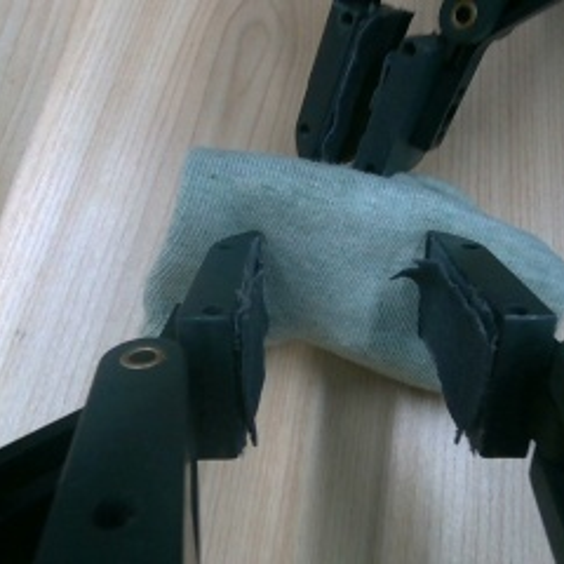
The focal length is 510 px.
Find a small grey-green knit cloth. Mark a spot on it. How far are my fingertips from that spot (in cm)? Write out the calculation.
Where the fingertips would meet: pixel (353, 291), depth: about 11.2 cm
Small grey-green knit cloth: pixel (344, 219), depth: about 9.3 cm
Ahead = object depth - fingertip depth = 9.3 - 11.2 = -1.9 cm
Right of the fingertips: about -0.3 cm
Down from the fingertips: about -1.3 cm
Straight-line distance = sqrt(ahead^2 + right^2 + down^2) = sqrt((-1.9)^2 + (-0.3)^2 + (-1.3)^2) = 2.3 cm
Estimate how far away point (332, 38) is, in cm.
11.3
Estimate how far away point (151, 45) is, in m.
0.164
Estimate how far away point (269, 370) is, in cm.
12.8
